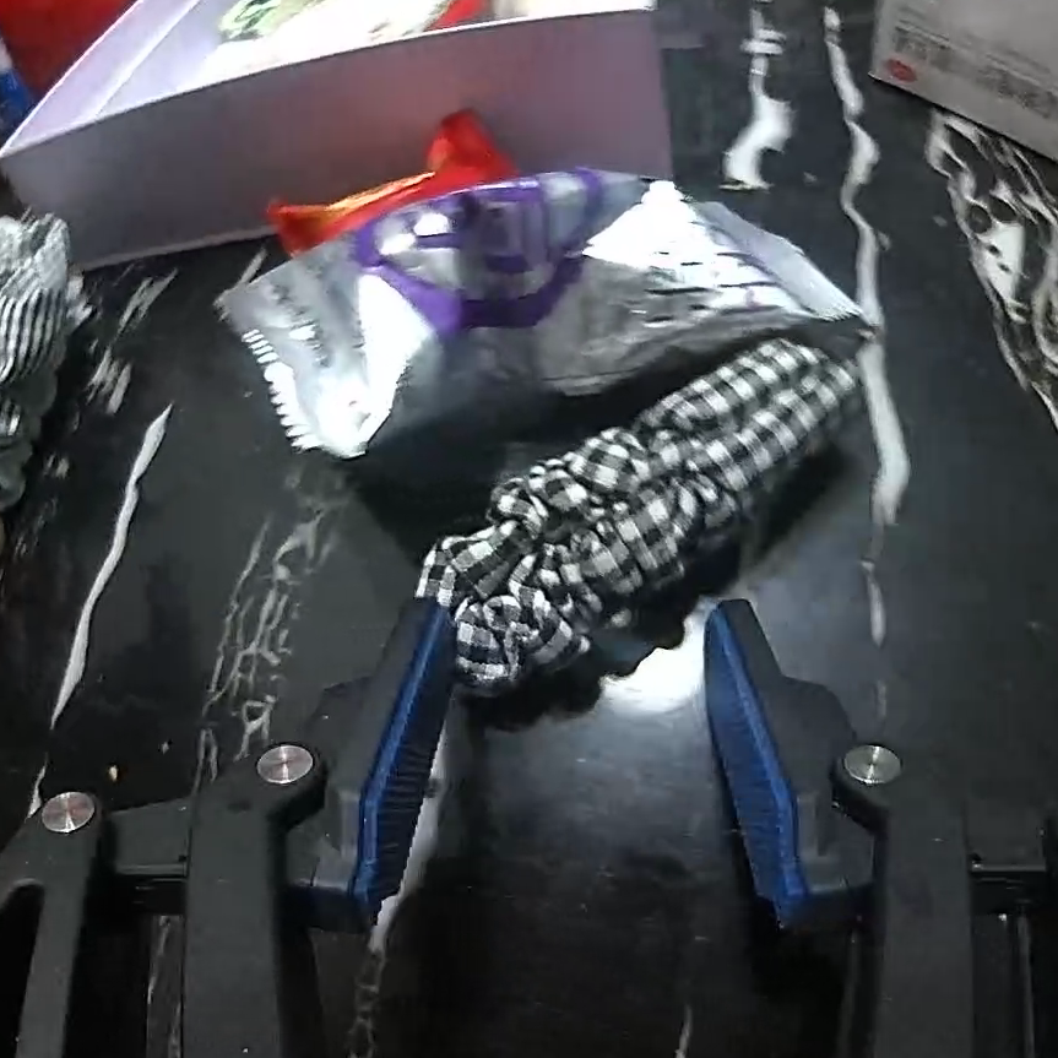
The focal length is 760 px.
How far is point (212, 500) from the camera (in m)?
0.168
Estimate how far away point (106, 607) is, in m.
0.154
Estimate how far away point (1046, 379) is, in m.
0.157
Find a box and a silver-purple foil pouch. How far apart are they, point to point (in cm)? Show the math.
Box: at (1047, 5), depth ≈ 16.5 cm
Silver-purple foil pouch: at (482, 304), depth ≈ 13.9 cm
Difference across the image ≈ 18.4 cm
Depth difference = 16.5 - 13.9 = 2.6 cm
Straight-line distance = sqrt(difference across the image^2 + depth difference^2) = sqrt(18.4^2 + 2.6^2) = 18.6 cm
